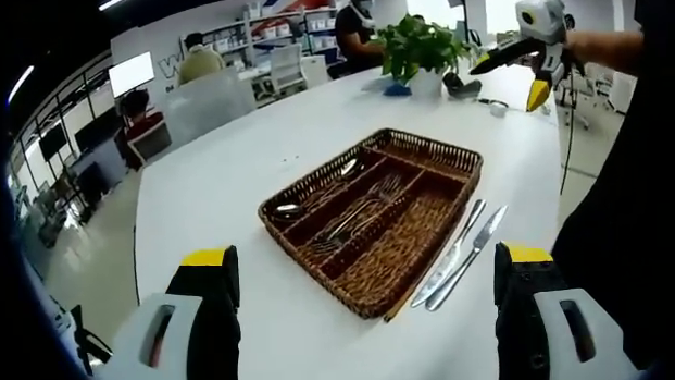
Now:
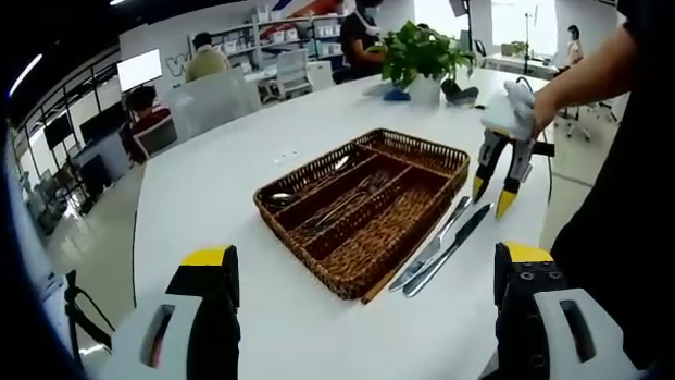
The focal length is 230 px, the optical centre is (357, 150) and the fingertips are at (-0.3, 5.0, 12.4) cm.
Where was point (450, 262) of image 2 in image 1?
[470, 271]
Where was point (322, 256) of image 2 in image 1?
[338, 273]
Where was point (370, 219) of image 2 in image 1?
[384, 229]
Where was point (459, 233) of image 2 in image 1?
[476, 240]
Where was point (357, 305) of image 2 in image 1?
[378, 324]
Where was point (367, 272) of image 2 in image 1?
[391, 292]
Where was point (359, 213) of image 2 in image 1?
[373, 225]
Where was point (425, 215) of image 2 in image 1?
[444, 224]
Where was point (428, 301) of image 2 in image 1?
[450, 311]
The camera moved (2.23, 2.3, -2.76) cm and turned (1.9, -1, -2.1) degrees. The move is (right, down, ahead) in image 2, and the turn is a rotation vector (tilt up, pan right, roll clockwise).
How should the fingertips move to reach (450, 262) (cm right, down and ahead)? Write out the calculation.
Same point in image 1: (470, 271)
Lens distortion: too large to triangulate
Depth: about 27.1 cm
Right of the camera: about 12.7 cm
Down from the camera: about 15.4 cm
Offset = (right, down, depth) - fingertips = (12.7, 15.4, 27.1) - (-0.3, 5.0, 12.4) = (13.0, 10.4, 14.7) cm
Is that point where the fingertips would close? no
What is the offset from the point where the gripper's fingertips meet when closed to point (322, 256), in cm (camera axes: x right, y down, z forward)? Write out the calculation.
Same point in image 1: (338, 273)
Lens distortion: too large to triangulate
Depth: about 29.8 cm
Right of the camera: about -5.0 cm
Down from the camera: about 14.9 cm
Offset = (right, down, depth) - fingertips = (-5.0, 14.9, 29.8) - (-0.3, 5.0, 12.4) = (-4.7, 9.9, 17.4) cm
Is that point where the fingertips would close? no
